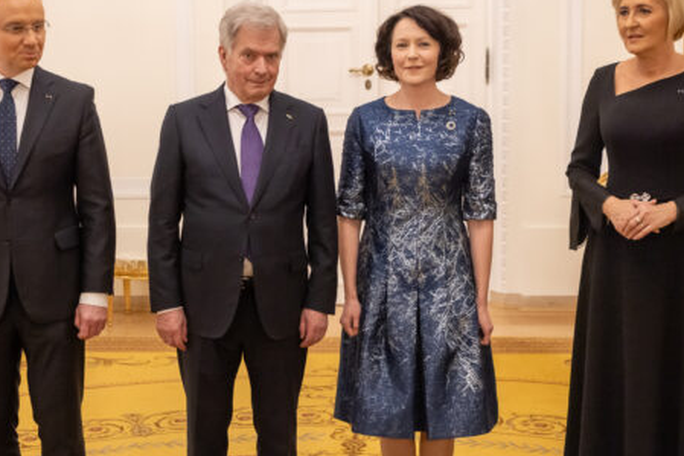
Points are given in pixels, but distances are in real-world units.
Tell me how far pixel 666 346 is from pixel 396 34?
1.20m

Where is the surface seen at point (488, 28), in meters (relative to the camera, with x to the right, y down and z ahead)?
(1.10, -1.50, 6.82)

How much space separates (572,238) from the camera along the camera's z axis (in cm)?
289

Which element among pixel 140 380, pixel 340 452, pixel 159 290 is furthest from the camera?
pixel 140 380

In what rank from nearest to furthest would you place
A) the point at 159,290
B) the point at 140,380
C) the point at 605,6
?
the point at 159,290
the point at 140,380
the point at 605,6

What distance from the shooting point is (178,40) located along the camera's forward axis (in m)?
6.94

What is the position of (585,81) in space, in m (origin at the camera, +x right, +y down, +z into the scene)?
(1.81, -1.08, 6.74)

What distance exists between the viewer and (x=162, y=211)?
2.51 m

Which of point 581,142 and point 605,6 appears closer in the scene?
point 581,142

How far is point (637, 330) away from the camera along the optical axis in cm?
259

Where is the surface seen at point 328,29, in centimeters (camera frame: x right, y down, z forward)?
(-10, -150, 686)

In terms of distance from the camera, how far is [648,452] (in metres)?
2.58

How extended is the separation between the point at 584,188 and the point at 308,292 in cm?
88

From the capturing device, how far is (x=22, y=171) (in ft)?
8.06

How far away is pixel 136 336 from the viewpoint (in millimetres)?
6004

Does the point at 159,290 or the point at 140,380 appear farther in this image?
the point at 140,380

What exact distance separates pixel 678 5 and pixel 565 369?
9.71ft

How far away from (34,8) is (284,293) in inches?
40.4

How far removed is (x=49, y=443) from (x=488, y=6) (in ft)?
17.0

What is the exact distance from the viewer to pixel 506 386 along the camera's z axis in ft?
15.7

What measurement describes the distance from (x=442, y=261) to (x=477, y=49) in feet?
14.8

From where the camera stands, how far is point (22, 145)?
2.47 m
